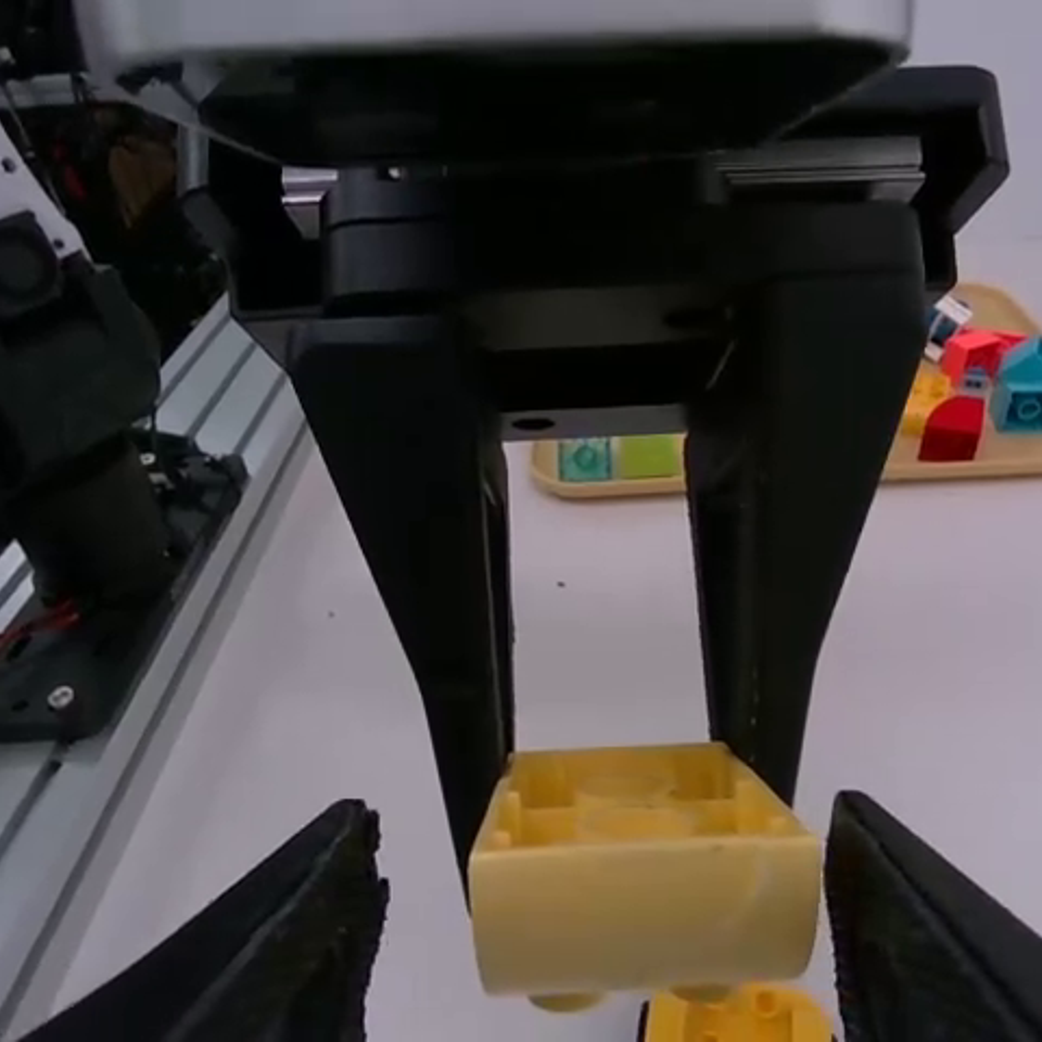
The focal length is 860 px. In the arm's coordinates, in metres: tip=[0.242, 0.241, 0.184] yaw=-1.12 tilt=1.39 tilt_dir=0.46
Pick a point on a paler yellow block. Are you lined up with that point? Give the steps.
Paler yellow block: pixel (630, 869)
Spot straight below the gripper: (603, 843)
Offset right in the image ≈ 0.003 m
Offset up in the image ≈ -0.014 m
Image right, in the arm's axes = (cos(yaw), sin(yaw)) = (cos(-1.12), sin(-1.12)) = (0.436, -0.900)
Image up, in the arm's axes = (-sin(yaw), cos(yaw)) = (0.900, 0.436)
Move = offset right × image right + offset up × image up = 0.003 × (0.436, -0.900) + (-0.014) × (0.900, 0.436) = (-0.011, -0.009) m
Target = tip + move = (0.242, 0.241) + (-0.011, -0.009) = (0.231, 0.232) m
Distance to move = √((-0.011)² + (-0.009)²) = 0.014 m
Lined up (within 0.02 m)? 0.014 < 0.02, so yes
